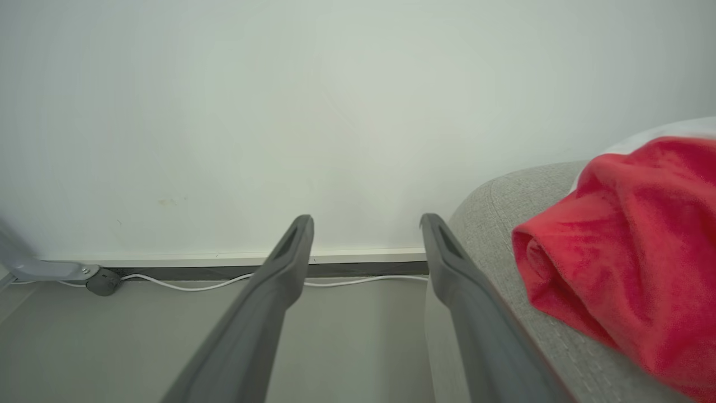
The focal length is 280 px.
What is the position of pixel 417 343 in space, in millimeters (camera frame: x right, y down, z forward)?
(88, 218, 414)

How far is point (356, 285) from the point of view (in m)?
0.510

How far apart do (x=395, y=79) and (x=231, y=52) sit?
0.650 ft

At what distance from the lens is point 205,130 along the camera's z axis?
0.383 m

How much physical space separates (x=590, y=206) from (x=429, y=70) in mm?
260

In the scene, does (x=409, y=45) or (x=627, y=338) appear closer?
(x=627, y=338)

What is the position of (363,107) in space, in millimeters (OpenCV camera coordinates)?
(7, -119, 359)

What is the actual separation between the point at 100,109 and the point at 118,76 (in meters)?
0.064

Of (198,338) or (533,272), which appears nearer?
(533,272)

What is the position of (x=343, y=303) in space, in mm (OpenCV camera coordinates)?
(-27, 182, 482)

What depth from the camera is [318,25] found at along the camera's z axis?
0.306 metres

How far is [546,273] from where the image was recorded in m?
0.133

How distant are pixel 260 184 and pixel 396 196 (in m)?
0.214

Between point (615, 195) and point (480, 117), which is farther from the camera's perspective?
point (480, 117)

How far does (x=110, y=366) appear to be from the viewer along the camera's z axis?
0.418m

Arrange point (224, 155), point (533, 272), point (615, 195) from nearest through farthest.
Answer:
point (615, 195) < point (533, 272) < point (224, 155)

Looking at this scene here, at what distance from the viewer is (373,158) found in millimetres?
402

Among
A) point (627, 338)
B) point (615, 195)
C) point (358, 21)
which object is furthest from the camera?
point (358, 21)

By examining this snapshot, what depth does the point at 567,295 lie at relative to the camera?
12.9 cm

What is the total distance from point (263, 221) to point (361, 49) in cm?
31.4

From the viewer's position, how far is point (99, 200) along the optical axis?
0.457 m

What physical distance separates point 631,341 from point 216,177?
0.468 meters

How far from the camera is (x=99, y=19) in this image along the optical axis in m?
0.303
